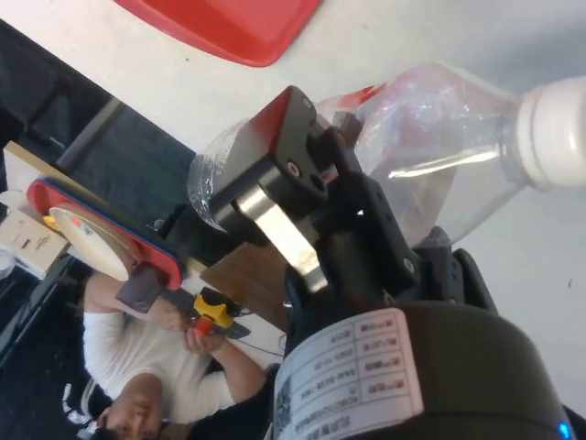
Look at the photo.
Depth reading at the person seen at [166, 368]? Answer: The camera is 1.80 m from the person seen at [166, 368].
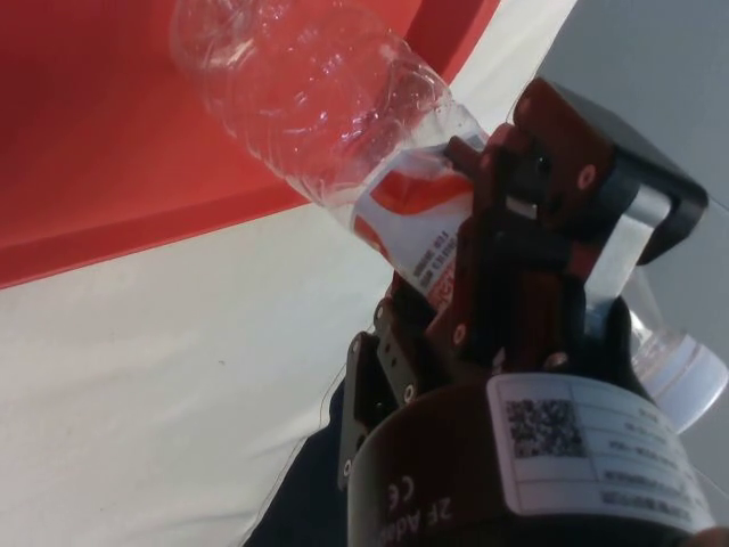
Depth reading at the tray seen at [103, 137]? Answer: The camera is 0.29 m from the tray seen at [103, 137].
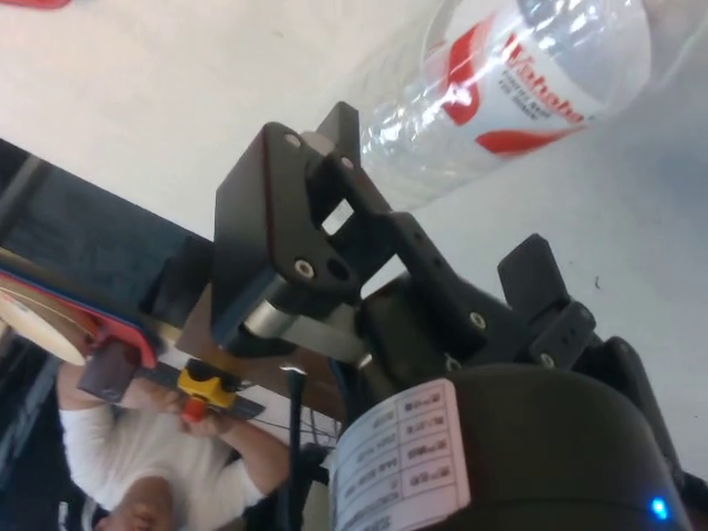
Depth reading at the white sleeve seen at [91, 448]? Answer: The camera is 1.70 m from the white sleeve seen at [91, 448].
